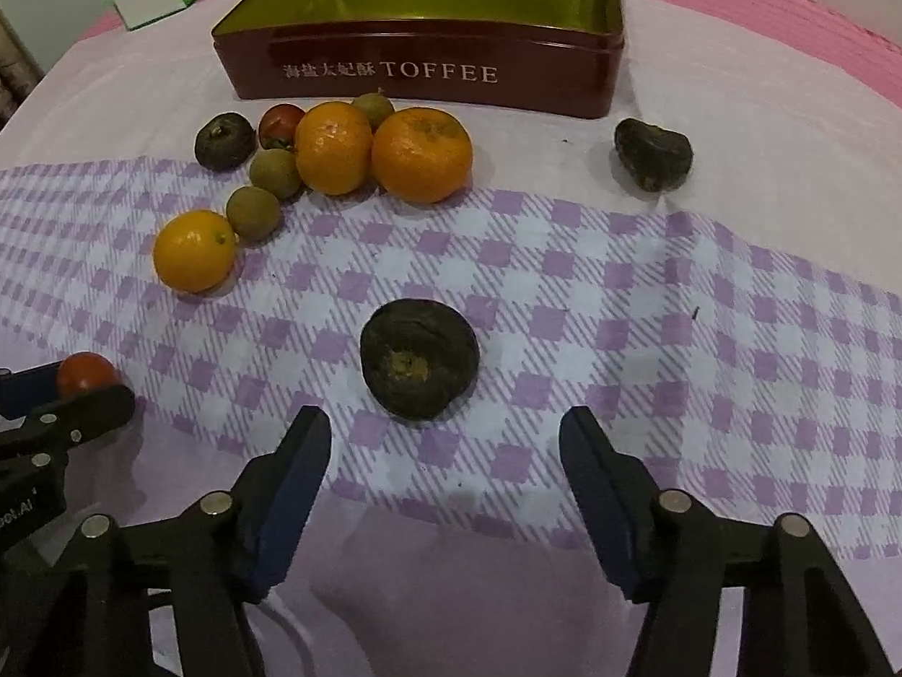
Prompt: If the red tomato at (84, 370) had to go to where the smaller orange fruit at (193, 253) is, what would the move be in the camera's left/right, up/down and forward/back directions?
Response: Right by 4.1 cm, then up by 4.6 cm, then forward by 2.6 cm.

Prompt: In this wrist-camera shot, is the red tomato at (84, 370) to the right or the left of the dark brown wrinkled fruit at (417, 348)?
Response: Left.

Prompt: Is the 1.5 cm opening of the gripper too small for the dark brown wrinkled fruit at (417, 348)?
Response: Yes.

